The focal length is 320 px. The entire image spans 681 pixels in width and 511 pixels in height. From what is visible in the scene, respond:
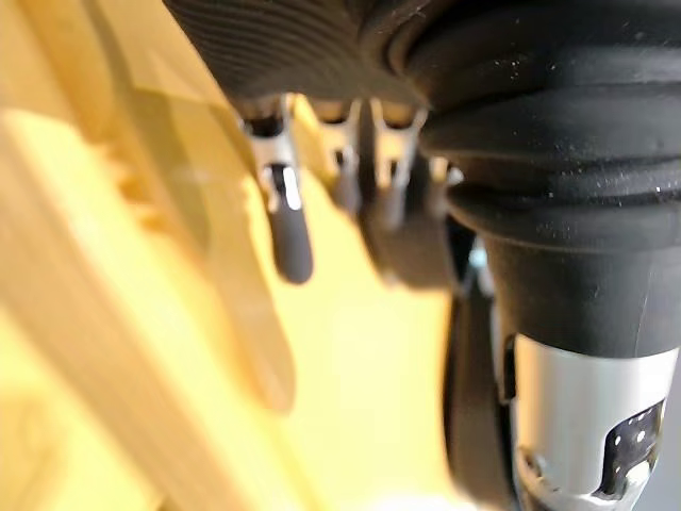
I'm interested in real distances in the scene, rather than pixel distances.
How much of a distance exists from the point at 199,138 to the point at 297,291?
0.234 feet

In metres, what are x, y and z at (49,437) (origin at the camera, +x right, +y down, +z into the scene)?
(-0.126, 0.072, 0.134)

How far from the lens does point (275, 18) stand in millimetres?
65

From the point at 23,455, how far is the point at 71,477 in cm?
2.1

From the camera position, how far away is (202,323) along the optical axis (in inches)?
4.52

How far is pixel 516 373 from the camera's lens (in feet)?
0.232

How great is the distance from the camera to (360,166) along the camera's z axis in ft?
0.481

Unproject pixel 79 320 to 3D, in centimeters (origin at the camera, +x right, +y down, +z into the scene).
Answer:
(-8.5, 1.7, 10.2)

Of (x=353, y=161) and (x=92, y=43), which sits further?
(x=353, y=161)

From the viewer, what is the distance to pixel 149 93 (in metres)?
0.102

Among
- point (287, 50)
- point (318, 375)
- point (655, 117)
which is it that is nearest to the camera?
point (655, 117)

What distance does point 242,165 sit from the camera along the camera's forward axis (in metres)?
0.126

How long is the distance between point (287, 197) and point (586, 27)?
0.088 metres

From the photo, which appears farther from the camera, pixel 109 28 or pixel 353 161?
pixel 353 161

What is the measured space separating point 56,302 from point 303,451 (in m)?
0.113

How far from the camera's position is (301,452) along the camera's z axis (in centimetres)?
14.8

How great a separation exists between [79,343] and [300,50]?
0.113m

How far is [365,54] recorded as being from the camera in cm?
7.0

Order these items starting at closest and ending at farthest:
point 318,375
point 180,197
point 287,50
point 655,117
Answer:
point 655,117
point 287,50
point 180,197
point 318,375

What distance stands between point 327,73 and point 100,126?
0.222 feet

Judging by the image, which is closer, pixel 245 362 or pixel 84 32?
pixel 84 32

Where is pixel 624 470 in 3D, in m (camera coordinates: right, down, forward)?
(0.053, 0.039, 0.062)

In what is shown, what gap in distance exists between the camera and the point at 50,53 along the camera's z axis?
3.27 inches
